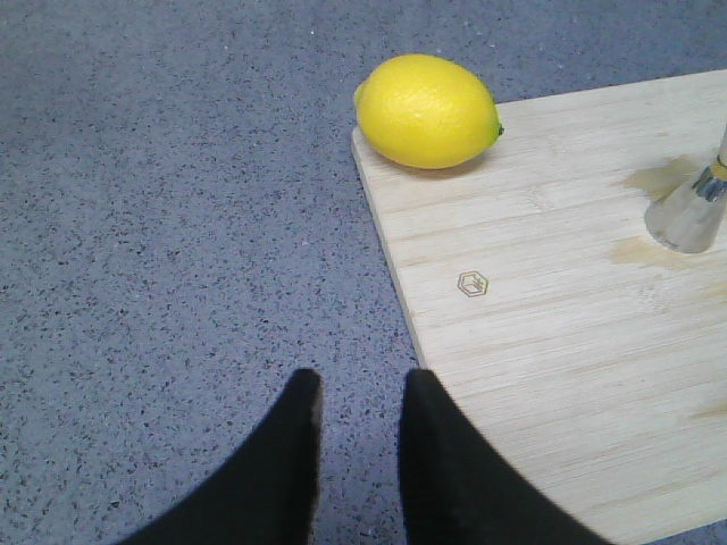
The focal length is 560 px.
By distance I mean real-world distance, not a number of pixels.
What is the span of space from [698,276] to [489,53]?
24.0 centimetres

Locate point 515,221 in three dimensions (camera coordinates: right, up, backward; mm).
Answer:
(91, 17, -339)

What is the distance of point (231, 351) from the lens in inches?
12.12

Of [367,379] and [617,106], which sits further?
[617,106]

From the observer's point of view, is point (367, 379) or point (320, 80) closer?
point (367, 379)

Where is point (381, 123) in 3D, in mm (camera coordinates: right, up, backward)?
(10, 74, -326)

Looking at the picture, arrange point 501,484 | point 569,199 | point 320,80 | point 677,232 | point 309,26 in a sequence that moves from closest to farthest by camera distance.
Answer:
1. point 501,484
2. point 677,232
3. point 569,199
4. point 320,80
5. point 309,26

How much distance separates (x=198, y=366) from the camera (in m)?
0.302

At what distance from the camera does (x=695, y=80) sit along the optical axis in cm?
42.0

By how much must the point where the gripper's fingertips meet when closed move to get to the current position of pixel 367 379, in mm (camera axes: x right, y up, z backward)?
(2, -37, -185)

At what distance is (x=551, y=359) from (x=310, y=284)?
0.140 metres

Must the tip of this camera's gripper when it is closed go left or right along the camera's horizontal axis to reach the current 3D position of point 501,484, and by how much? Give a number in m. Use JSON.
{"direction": "right", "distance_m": 0.019}

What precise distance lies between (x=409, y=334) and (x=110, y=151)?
24.3 centimetres

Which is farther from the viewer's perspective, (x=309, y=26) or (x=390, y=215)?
(x=309, y=26)

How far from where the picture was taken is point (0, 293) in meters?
0.325

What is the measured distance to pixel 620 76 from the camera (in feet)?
1.469

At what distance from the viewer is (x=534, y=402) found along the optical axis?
27.8cm

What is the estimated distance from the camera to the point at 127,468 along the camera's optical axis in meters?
0.273

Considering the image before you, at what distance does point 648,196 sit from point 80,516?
358 millimetres

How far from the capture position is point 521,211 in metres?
0.344

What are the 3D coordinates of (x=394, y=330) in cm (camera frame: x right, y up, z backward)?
(1.7, -4.6, -31.8)

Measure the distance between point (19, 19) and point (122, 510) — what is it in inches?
16.19

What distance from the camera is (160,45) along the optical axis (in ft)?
1.491

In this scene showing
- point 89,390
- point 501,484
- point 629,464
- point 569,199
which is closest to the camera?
point 501,484

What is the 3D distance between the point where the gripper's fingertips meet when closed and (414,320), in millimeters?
187

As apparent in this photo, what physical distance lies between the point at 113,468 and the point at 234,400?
0.063m

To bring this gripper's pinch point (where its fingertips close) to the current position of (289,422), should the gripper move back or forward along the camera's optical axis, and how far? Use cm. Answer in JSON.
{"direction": "back", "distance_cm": 2.7}
